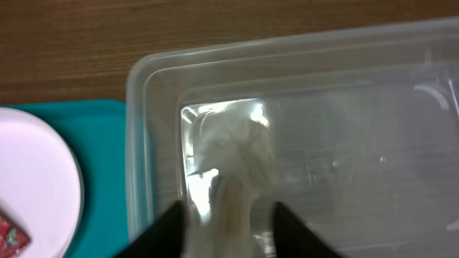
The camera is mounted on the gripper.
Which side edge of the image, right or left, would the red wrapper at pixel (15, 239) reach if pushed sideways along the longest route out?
right
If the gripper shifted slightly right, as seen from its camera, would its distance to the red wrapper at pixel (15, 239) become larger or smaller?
larger
